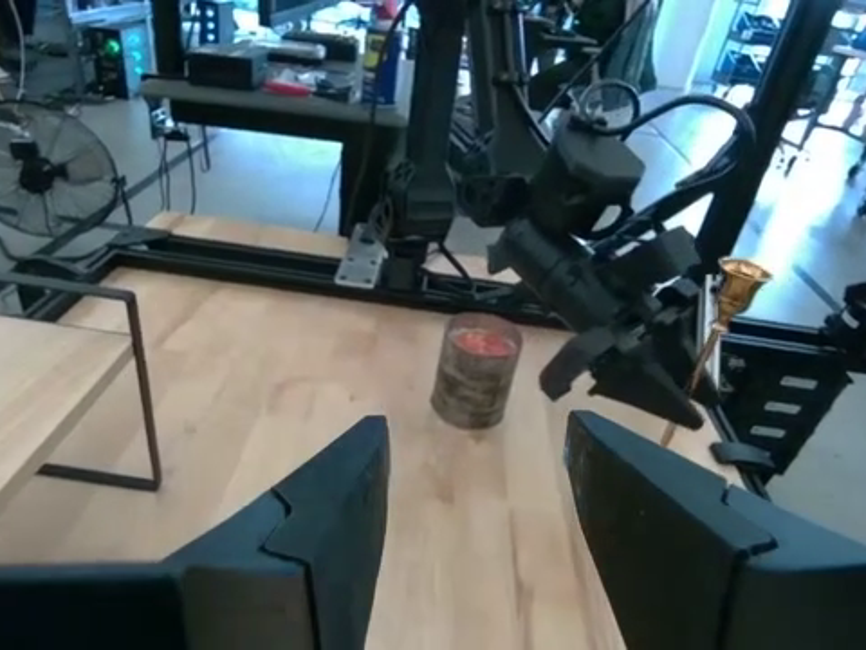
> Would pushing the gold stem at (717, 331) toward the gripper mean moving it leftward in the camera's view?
yes
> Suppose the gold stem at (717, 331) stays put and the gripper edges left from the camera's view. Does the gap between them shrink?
no
